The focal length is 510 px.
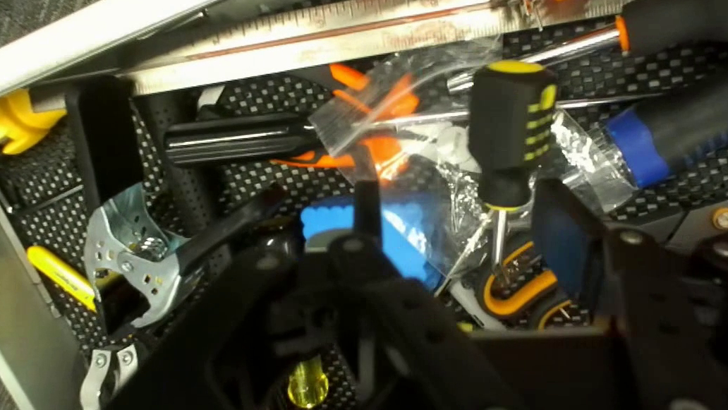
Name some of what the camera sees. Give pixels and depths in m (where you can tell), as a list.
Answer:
- ruler (417, 23): 0.223 m
- clear bag (459, 190)
- blue-banded handle (720, 108): 0.177 m
- scissors (520, 301): 0.238 m

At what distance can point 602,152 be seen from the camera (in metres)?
0.203

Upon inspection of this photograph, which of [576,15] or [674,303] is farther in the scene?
[576,15]

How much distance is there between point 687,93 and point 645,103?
1.5 cm

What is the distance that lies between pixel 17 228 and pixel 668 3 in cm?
40.1

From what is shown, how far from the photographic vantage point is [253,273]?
11.5cm

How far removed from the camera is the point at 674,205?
0.213 metres

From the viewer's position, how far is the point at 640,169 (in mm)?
189

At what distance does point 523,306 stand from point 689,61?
0.415ft

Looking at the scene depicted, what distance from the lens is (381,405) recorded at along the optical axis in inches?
3.23

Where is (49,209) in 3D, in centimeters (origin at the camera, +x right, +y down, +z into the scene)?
(-20.7, 0.3, 35.3)

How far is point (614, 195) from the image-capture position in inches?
8.21

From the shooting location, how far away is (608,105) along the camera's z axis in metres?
0.215

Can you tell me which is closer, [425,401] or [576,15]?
[425,401]

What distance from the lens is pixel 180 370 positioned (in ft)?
0.291

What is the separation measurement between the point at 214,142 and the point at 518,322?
176 millimetres

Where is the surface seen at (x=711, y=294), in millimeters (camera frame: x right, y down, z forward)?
(74, 19, 106)

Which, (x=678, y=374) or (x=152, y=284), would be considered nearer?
(x=678, y=374)
